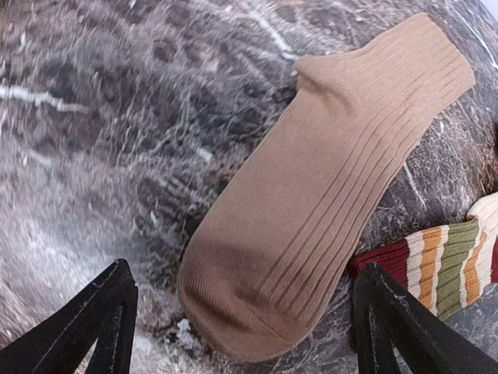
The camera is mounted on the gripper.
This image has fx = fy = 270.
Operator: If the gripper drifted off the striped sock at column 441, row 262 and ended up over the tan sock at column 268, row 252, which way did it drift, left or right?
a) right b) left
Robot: b
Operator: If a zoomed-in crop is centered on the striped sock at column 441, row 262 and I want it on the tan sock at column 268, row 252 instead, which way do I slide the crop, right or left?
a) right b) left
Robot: b
